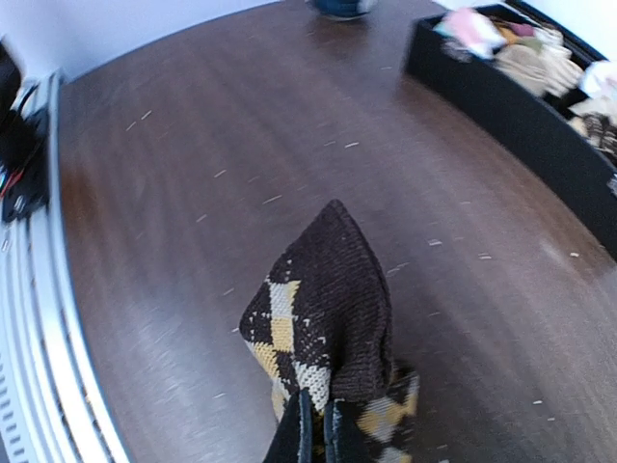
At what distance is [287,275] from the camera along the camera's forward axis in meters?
0.115

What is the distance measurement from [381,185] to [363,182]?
0.61 inches

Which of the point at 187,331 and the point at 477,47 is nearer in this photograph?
the point at 187,331

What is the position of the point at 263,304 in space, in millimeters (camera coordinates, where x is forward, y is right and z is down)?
(119, -19, 28)

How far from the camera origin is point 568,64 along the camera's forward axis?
0.281 metres

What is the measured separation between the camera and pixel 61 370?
0.191 m

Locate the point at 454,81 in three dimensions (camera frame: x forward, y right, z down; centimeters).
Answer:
(32.1, 16.0, -16.7)

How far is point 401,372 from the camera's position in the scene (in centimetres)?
20.3

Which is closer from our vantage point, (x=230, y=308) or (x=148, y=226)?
(x=230, y=308)

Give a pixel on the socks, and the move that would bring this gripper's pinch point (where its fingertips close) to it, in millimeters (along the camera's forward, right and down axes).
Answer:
(323, 309), offset (8, 1, -30)

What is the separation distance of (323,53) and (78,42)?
0.413m

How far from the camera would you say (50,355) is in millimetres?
195

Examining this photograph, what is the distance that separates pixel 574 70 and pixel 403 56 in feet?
0.754

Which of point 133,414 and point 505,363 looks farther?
point 505,363

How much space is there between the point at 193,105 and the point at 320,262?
11.91 inches

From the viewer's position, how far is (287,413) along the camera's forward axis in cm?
7.6

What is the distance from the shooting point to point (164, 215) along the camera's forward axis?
0.863 feet

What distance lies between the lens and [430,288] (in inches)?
9.29
